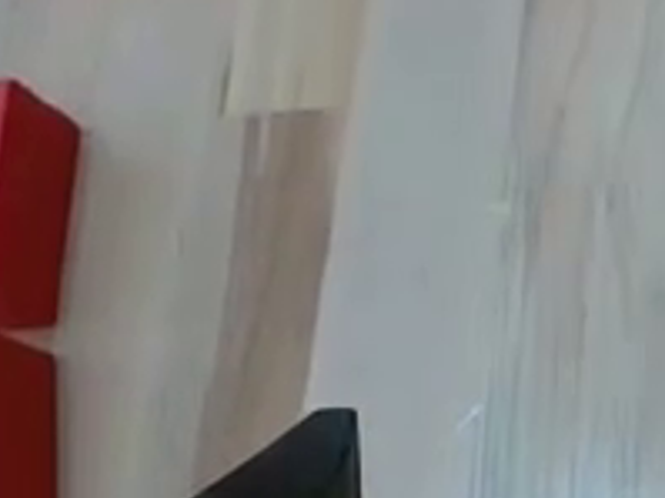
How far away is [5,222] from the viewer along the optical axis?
11.33 inches

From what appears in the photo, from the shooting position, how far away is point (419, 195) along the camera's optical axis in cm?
26.7

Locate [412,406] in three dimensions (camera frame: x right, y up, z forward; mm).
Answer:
(19, -36, 250)

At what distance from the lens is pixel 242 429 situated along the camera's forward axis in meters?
0.266

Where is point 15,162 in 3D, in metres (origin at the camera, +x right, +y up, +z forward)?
(-0.083, 0.023, 0.295)

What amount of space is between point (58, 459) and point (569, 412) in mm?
134

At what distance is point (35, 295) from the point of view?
294 millimetres

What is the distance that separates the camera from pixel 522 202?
0.255 metres

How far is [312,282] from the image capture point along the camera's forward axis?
0.271 metres

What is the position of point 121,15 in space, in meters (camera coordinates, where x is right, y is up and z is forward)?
(-0.061, 0.069, 0.329)

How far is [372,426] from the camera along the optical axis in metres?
0.252

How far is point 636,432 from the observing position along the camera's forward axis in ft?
0.741

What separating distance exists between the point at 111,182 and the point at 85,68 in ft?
0.134

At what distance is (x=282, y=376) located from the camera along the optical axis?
10.48 inches
